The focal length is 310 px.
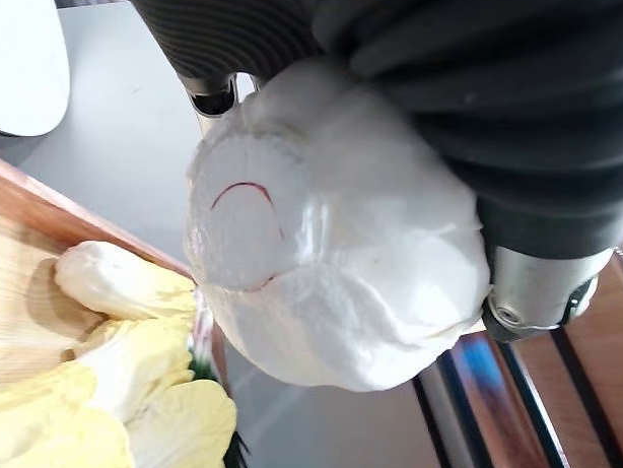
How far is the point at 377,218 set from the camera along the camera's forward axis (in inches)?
2.56

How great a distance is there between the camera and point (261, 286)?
71 millimetres

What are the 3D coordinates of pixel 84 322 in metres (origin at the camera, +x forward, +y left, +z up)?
(0.299, 0.219, -0.086)

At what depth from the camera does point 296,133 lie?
0.071 metres

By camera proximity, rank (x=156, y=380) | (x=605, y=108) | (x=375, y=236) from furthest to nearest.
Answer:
(x=156, y=380)
(x=375, y=236)
(x=605, y=108)

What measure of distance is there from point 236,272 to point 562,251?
0.071 meters

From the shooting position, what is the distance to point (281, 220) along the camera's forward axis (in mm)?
69

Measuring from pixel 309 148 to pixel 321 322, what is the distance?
39 millimetres

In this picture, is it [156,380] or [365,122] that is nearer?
[365,122]

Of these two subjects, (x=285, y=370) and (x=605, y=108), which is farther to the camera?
(x=285, y=370)

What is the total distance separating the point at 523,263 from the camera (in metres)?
0.069

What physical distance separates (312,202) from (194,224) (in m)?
0.034

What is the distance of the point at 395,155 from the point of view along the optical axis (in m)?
0.066

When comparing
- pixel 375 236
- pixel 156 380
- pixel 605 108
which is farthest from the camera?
pixel 156 380

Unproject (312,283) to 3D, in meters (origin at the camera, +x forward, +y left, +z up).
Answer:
(0.068, 0.000, -0.011)

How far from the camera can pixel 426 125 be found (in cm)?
6.2

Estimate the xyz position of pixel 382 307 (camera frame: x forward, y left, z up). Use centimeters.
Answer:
(6.7, -1.6, -1.6)

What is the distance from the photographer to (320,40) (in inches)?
2.44

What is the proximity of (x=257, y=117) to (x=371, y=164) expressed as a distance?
3.1cm

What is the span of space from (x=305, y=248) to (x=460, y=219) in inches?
1.37

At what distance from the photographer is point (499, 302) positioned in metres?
0.079

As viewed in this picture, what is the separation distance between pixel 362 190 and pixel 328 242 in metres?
0.013
